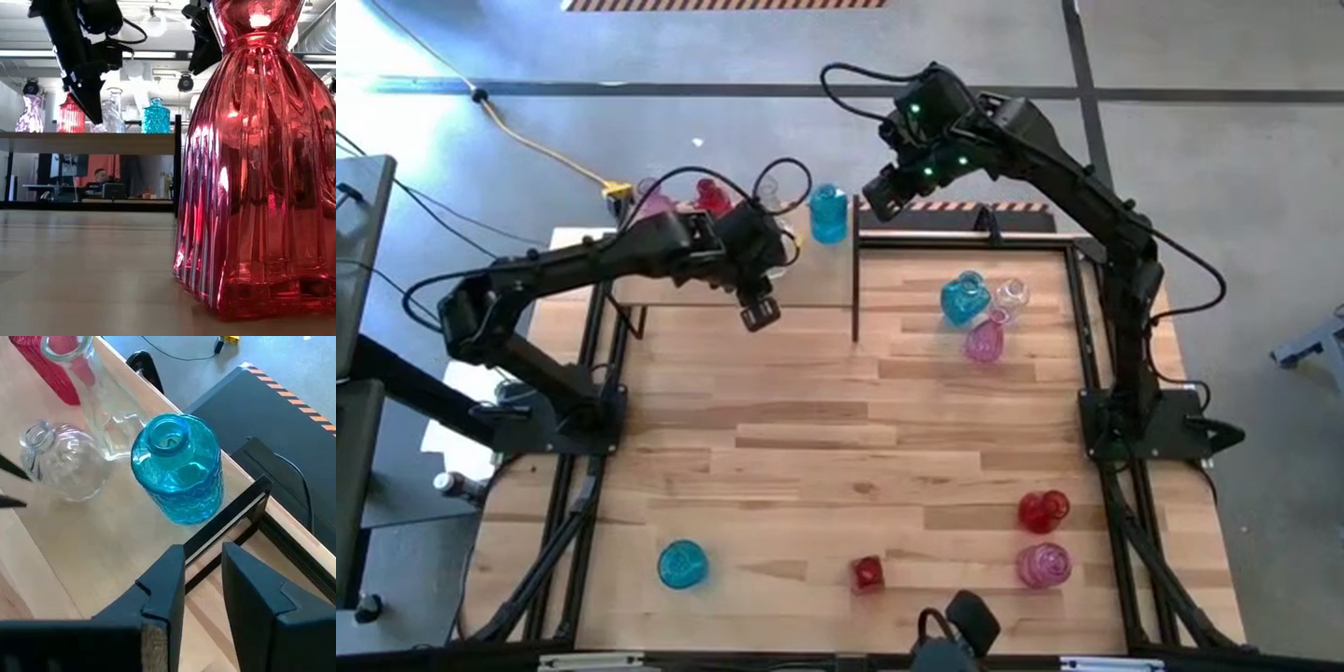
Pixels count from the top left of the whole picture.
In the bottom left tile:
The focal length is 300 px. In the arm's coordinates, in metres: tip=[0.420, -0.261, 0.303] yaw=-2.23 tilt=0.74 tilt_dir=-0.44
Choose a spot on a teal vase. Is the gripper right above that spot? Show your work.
Teal vase: at (177, 467)
Spot straight below the gripper: (224, 591)
Error right in the image ~ -0.020 m
Error up in the image ~ 0.070 m
Image right, in the arm's axes = (cos(yaw), sin(yaw)) = (cos(-2.23), sin(-2.23)) = (-0.612, -0.790)
Image up, in the arm's axes = (-sin(yaw), cos(yaw)) = (0.790, -0.612)
Move = error right * image right + error up * image up = -0.020 * (-0.612, -0.790) + 0.070 * (0.790, -0.612) = (0.068, -0.027) m
New position = tip + move = (0.420, -0.261) + (0.068, -0.027) = (0.488, -0.288) m
Distance to move = sqrt(0.068**2 + (-0.027)**2) = 0.073 m
Lined up (within 0.02 m)? 0.073 >= 0.02, so no
